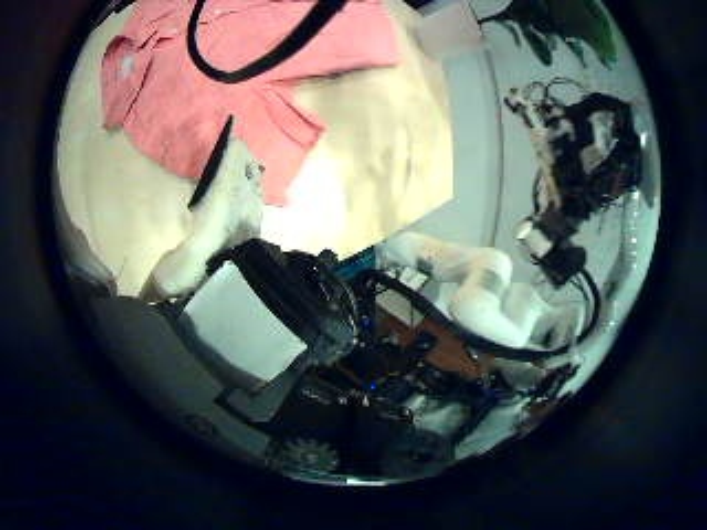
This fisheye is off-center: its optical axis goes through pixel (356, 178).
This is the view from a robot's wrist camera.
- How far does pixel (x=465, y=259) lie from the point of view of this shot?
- 11.0 in
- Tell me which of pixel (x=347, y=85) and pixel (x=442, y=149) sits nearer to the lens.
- pixel (x=347, y=85)
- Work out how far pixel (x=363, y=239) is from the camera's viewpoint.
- 13.7 in
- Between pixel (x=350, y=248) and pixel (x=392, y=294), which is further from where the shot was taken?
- pixel (x=392, y=294)
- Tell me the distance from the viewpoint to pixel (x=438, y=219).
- 45.1 in
